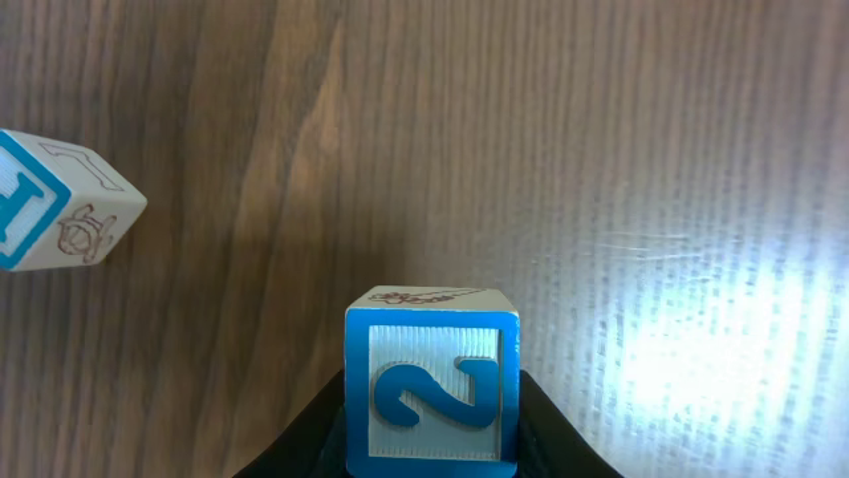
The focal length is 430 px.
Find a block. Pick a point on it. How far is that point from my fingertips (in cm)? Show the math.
Where the fingertips would meet: at (422, 392), depth ~ 9.5 cm
Block: at (72, 206), depth ~ 12.0 cm
Forward = object depth - fingertip depth = 12.0 - 9.5 = 2.5 cm
Right of the fingertips ~ -9.9 cm
Down from the fingertips ~ -4.3 cm
Distance = sqrt(forward**2 + right**2 + down**2) = sqrt(2.5**2 + (-9.9)**2 + (-4.3)**2) = 11.1 cm
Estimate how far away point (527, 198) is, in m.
0.14
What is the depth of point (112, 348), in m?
0.15
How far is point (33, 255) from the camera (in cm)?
12.1
